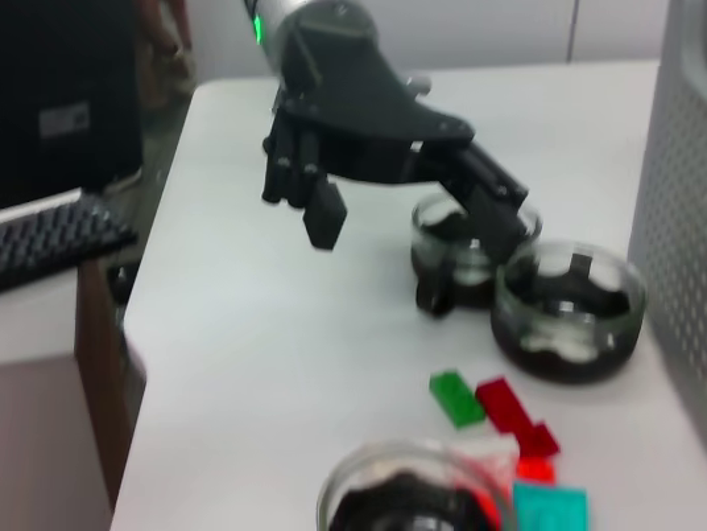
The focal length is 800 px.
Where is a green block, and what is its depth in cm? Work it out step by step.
Pixel: (447, 386)
Endpoints: (440, 374), (473, 423)
Size in the image = sqrt((473 - 440)^2 + (423 - 374)^2) = 59 px
True size ≈ 3.1 cm
Depth = focal length * true size / size in the image = 800 * 3.1 / 59 = 42.0 cm
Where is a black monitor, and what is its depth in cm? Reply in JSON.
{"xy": [1, 98], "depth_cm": 74.2}
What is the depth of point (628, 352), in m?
0.403
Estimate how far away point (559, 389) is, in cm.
40.9
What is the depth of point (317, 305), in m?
0.480
